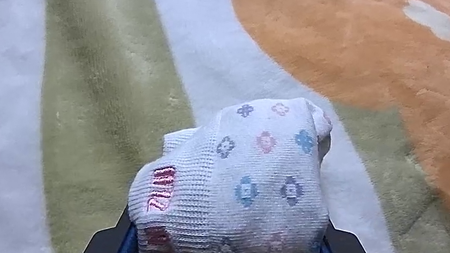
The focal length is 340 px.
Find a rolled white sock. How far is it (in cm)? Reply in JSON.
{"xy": [233, 192], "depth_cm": 9.2}
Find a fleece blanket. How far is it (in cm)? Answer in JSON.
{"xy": [94, 45], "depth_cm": 15.8}
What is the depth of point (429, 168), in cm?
15.0
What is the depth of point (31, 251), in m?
0.105
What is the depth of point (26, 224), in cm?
11.0
